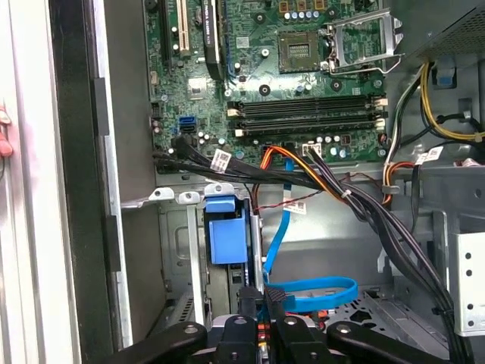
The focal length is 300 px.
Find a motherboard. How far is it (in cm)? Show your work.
Position in the image: (243, 83)
Opposite edges: (148, 82), (383, 82)
Apparent size = 383 − 148 = 235 px
Real size ≈ 24.4 cm
Distance from the camera = focal length × real size / apparent size = 300 × 24.4 / 235 = 31.1 cm
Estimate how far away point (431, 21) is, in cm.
24.3
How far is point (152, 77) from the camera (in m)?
0.312
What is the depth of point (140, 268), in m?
0.255
